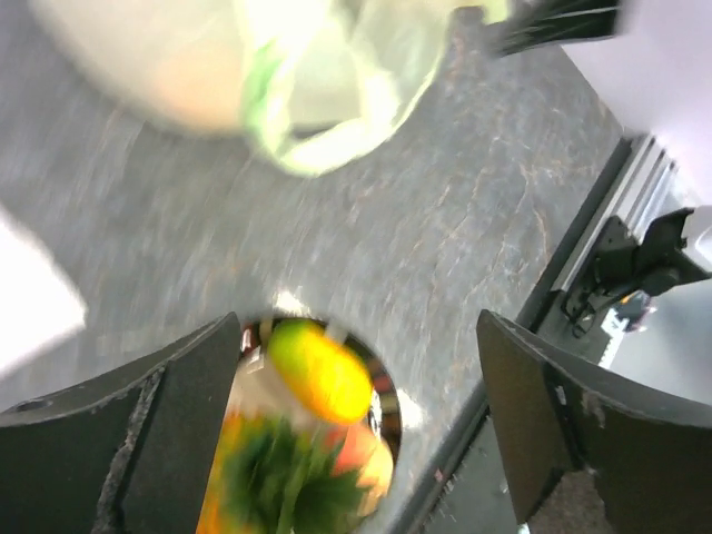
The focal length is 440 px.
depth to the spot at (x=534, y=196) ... 61.5cm
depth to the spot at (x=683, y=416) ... 6.6cm
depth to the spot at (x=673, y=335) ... 68.8cm
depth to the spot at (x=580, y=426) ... 8.1cm
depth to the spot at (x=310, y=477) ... 27.5cm
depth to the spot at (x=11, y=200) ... 35.8cm
